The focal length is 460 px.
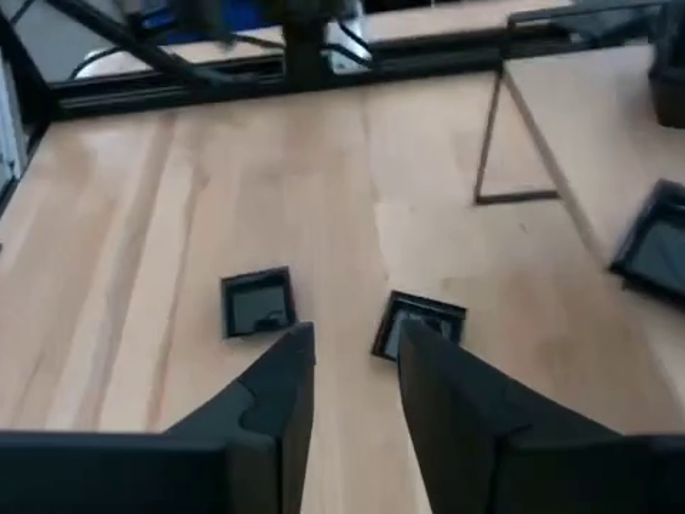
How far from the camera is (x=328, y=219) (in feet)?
1.625

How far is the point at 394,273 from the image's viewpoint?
1.460 ft

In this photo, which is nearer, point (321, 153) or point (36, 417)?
point (36, 417)

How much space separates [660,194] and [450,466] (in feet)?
0.716

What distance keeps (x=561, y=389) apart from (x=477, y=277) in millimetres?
116

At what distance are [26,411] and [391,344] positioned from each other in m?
0.316

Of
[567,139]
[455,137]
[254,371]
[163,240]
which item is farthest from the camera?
[455,137]

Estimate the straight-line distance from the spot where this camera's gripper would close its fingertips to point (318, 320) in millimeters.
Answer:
310

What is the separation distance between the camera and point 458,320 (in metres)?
0.392

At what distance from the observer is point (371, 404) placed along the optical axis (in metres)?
0.365

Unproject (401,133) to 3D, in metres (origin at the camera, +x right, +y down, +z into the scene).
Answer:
(0.071, -0.151, 0.579)

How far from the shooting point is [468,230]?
0.472m

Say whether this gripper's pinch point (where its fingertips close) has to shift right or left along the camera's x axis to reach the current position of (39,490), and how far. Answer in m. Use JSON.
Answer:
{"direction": "left", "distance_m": 0.027}

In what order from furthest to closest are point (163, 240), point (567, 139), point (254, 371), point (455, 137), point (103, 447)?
1. point (455, 137)
2. point (163, 240)
3. point (567, 139)
4. point (254, 371)
5. point (103, 447)

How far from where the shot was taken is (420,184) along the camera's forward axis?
51.9 cm

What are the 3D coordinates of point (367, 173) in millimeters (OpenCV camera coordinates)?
(28, -95, 538)

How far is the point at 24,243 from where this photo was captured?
1.662 feet

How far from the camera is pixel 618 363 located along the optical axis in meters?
0.376

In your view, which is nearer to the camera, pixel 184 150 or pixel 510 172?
pixel 510 172

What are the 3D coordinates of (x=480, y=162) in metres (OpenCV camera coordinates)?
(0.152, -0.106, 0.534)

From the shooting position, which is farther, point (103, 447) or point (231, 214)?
point (231, 214)

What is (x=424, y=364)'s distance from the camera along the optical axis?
87 mm

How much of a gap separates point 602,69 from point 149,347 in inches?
16.75

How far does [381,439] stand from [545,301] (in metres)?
0.187

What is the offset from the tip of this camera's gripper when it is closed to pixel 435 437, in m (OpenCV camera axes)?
(0.014, 0.013, -0.026)

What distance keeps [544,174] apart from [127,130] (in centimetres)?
53.8

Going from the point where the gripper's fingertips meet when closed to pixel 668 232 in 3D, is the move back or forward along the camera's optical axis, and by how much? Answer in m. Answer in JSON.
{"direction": "forward", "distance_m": 0.115}
